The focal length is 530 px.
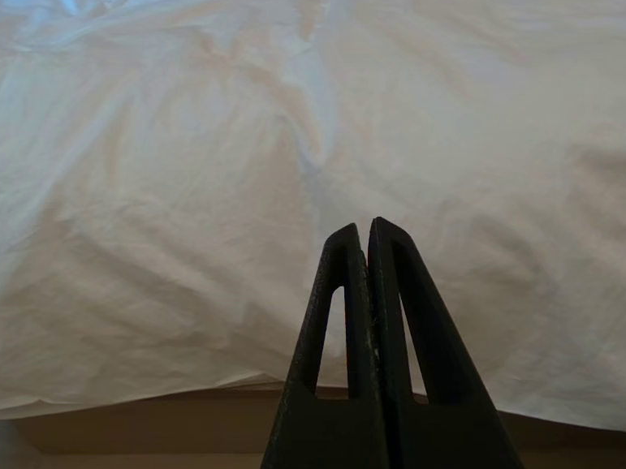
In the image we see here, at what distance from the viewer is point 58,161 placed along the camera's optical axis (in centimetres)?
43.7

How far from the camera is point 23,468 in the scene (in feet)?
2.83

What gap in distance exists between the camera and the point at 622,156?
1.232 ft

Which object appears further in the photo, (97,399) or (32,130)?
(97,399)

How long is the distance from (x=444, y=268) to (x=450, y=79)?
156 mm

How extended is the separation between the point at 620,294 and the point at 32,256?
0.46 meters

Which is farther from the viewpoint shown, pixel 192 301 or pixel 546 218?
pixel 192 301

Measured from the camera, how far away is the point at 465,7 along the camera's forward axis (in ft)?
1.81

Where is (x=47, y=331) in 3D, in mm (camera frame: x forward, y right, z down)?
(460, -231, 85)

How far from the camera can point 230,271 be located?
41.8 cm

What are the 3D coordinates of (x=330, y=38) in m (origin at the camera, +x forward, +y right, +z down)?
(0.508, 0.016, -0.182)

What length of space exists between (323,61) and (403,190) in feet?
0.52

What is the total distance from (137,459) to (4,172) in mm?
582

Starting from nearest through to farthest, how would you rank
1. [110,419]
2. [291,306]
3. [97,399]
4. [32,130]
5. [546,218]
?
1. [546,218]
2. [291,306]
3. [32,130]
4. [97,399]
5. [110,419]

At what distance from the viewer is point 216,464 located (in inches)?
32.60

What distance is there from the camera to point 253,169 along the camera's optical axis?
16.51 inches

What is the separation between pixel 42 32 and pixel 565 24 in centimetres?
56.4

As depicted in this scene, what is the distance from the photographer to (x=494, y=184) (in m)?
0.38

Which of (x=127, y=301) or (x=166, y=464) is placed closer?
(x=127, y=301)

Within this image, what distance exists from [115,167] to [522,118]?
0.32 meters

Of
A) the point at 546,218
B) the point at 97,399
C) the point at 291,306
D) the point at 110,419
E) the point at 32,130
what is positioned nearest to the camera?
the point at 546,218

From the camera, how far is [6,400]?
1.713ft

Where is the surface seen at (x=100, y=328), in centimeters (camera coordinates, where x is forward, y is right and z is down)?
(45.7, -18.4, 8.1)
